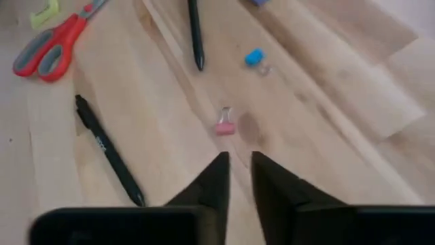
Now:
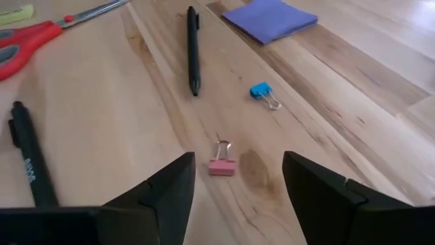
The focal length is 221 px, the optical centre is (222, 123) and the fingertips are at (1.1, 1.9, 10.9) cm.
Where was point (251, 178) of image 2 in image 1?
[247, 134]
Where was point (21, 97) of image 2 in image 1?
[77, 90]
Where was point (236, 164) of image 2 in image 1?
[235, 125]
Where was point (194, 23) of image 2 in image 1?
[194, 2]
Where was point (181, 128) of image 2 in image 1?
[193, 100]
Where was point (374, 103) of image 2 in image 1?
[359, 55]
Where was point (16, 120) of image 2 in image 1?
[81, 109]
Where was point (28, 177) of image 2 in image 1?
[101, 148]
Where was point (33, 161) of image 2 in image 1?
[102, 138]
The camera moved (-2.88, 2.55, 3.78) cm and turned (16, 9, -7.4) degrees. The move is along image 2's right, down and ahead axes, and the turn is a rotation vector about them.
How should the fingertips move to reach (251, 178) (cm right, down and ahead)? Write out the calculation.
Same point in image 1: (247, 134)
Lens distortion: small
Without the rotation = (247, 134) rotated by (-16, -9, 7.4) degrees = (207, 199)
Shift in x = 207 - 251 = -44 px
Pixels from centre = 207 - 222 = -15 px
Depth = (focal length * move right - pixels from centre * move ahead) / shift = (221 * (-2.88) - (-15) * 3.78) / (-44) = (-636.48 - (-56.7)) / (-44) = -579.78 / (-44) = 13.2 cm
Right of the camera = (x - centre x) * depth / focal length = (251 - 222) * 13.2 / 221 = 1.7 cm
Down from the camera = (y - centre y) * depth / focal length = (178 - 123) * 13.2 / 221 = 3.3 cm
From the fingertips = (right, down, depth) - fingertips = (1.7, 3.3, 13.2) - (1.1, 1.9, 10.9) = (0.6, 1.4, 2.3) cm
Would closing now pinch that exact spot? no
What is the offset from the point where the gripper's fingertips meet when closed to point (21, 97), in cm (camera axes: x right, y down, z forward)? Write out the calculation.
Same point in image 1: (77, 90)
Lens distortion: small
Without the rotation = (77, 90) rotated by (-16, -9, 7.4) degrees = (26, 129)
Shift in y = 129 - 97 = 32 px
Pixels from centre = 129 - 123 = 6 px
Depth = (focal length * move down - pixels from centre * move ahead) / shift = (221 * 2.55 - 6 * 3.78) / 32 = (563.55 - 22.68) / 32 = 540.87 / 32 = 16.9 cm
Right of the camera = (x - centre x) * depth / focal length = (21 - 222) * 16.9 / 221 = -15.4 cm
Down from the camera = (y - centre y) * depth / focal length = (97 - 123) * 16.9 / 221 = -2.0 cm
From the fingertips = (right, down, depth) - fingertips = (-15.4, -2.0, 16.9) - (1.1, 1.9, 10.9) = (-16.5, -3.9, 6.0) cm
Would closing now pinch that exact spot? no
